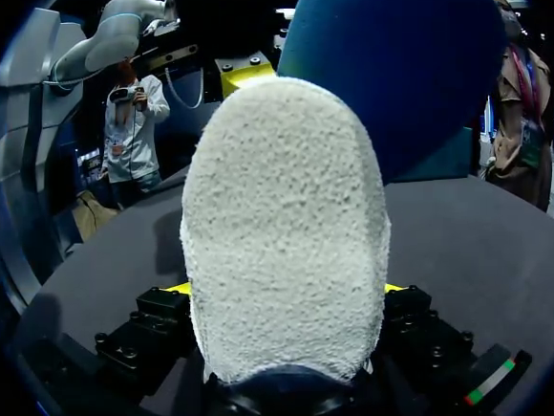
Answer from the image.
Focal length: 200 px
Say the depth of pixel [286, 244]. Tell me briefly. The range from the camera to pixel [286, 244] is 50mm.
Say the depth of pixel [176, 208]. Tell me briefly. The range from the camera to pixel [176, 208] is 347mm.
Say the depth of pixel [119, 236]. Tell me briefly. The range from the camera to pixel [119, 236] is 256mm.
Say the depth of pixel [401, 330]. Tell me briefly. The range from the camera to pixel [401, 330] is 53mm.
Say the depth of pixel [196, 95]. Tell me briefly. The range from the camera to pixel [196, 95] is 2208mm.
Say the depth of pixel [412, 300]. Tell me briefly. The range from the camera to pixel [412, 300] is 63mm.
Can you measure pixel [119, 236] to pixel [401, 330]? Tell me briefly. A string stretched from pixel [119, 236] to pixel [401, 330] would measure 365mm.
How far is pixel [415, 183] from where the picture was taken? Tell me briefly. The estimated depth of pixel [415, 183] from the camera is 366mm.
